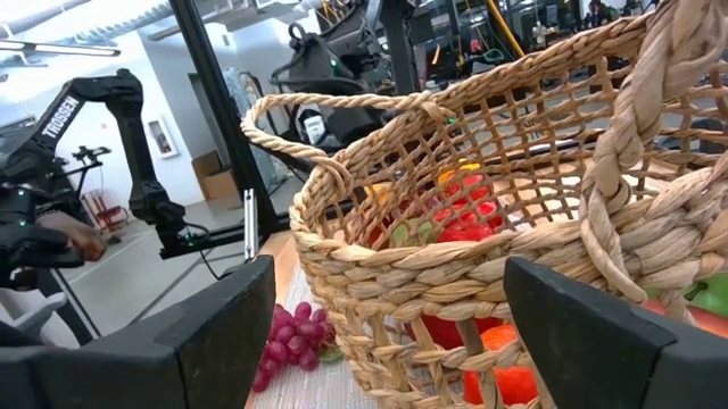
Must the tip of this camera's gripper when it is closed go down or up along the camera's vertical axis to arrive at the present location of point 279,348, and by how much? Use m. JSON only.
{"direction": "down", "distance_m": 0.123}

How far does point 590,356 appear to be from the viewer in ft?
0.24

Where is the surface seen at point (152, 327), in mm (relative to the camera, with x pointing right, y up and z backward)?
(-36, -21, -64)

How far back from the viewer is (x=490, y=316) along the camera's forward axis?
127mm

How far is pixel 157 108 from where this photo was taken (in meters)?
4.54

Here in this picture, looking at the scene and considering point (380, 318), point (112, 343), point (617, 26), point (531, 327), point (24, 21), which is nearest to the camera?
point (112, 343)

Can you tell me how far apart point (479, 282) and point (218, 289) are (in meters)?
0.09

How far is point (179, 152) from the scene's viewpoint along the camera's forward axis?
4.71m

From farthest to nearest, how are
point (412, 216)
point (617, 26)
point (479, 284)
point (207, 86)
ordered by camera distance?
point (207, 86) → point (412, 216) → point (617, 26) → point (479, 284)

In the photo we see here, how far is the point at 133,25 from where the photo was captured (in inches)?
164.81

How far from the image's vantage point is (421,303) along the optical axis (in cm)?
14.1

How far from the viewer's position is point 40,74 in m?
4.08

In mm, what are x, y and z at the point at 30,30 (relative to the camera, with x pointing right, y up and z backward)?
(-3574, 1899, -3967)

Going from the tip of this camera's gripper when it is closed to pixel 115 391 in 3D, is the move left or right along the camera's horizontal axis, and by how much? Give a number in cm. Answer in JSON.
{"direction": "left", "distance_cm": 4.1}

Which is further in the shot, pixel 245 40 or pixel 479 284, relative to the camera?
pixel 245 40

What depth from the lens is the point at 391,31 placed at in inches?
28.07

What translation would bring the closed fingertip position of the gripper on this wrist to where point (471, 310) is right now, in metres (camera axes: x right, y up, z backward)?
(0.028, -0.018, -0.020)

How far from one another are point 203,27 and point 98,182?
14.643 feet

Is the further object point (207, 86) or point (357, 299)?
point (207, 86)

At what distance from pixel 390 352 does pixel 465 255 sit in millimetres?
61

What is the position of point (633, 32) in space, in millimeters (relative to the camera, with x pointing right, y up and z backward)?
(176, 113, -238)

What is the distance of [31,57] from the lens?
402.5 centimetres

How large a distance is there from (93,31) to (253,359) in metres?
5.37

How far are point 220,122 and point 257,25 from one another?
4.54 meters

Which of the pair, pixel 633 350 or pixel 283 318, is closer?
pixel 633 350

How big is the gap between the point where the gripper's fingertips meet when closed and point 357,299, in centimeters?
5.6

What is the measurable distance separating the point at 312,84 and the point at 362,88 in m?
0.09
